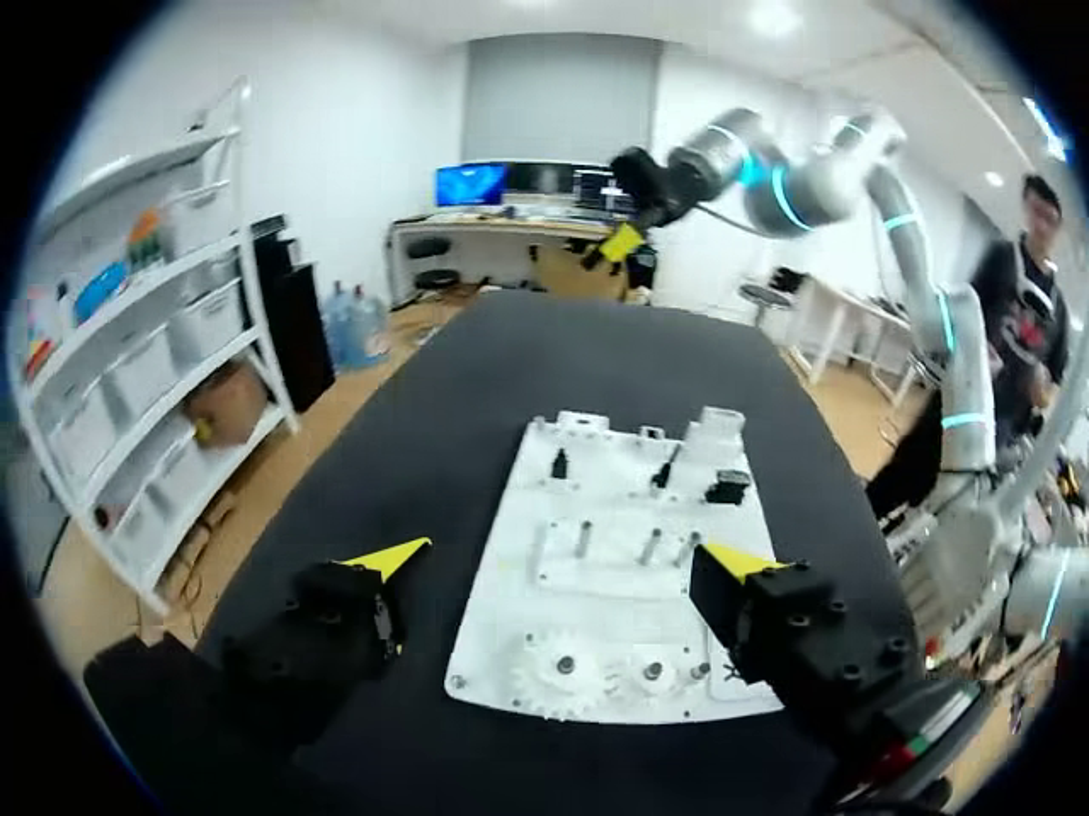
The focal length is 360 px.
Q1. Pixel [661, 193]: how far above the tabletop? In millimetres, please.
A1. 266 mm

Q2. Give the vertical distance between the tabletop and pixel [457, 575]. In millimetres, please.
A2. 0 mm

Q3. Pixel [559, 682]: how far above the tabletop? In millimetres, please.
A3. 34 mm

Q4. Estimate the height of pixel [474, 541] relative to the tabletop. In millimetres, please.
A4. 0 mm

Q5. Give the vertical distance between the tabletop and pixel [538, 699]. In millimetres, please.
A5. 19 mm

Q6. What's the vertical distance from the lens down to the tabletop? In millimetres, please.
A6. 254 mm

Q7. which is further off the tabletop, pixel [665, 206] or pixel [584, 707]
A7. pixel [665, 206]

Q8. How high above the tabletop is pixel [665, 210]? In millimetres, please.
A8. 246 mm

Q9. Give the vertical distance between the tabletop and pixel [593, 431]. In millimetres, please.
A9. 26 mm

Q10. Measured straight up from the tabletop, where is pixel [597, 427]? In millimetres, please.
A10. 26 mm

